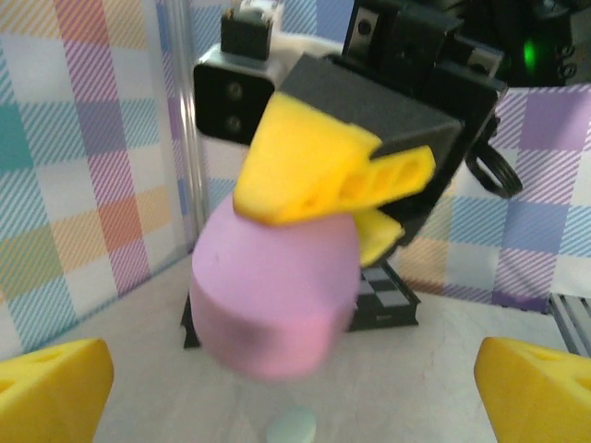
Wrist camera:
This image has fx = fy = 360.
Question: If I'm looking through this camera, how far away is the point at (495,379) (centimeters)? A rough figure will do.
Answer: 9 centimeters.

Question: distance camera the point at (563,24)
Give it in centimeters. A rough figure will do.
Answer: 17 centimeters.

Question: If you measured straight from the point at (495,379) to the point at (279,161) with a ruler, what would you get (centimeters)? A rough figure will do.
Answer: 7 centimeters.

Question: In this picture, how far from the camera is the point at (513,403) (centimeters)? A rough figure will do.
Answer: 8 centimeters.

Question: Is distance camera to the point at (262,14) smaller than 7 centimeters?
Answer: No.

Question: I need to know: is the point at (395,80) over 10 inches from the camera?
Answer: No.

